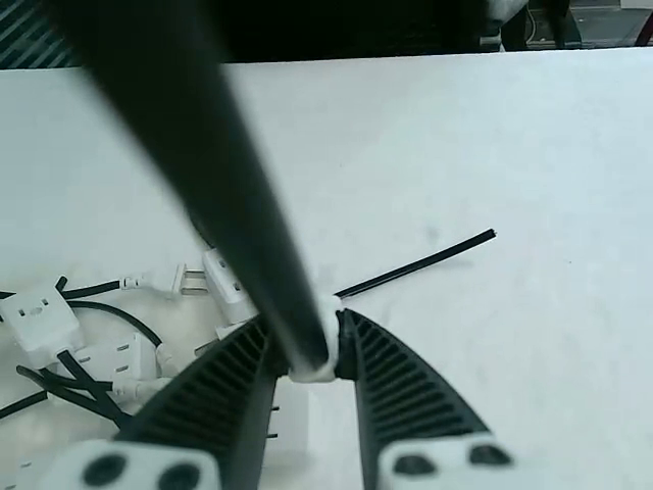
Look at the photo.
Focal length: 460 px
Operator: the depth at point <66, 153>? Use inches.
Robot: 14.7 inches.
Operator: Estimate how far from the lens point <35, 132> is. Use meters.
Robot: 0.398 meters.
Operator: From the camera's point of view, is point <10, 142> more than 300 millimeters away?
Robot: Yes.
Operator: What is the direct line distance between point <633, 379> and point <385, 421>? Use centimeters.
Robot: 18.6 centimeters.
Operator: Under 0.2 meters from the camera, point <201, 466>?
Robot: Yes.
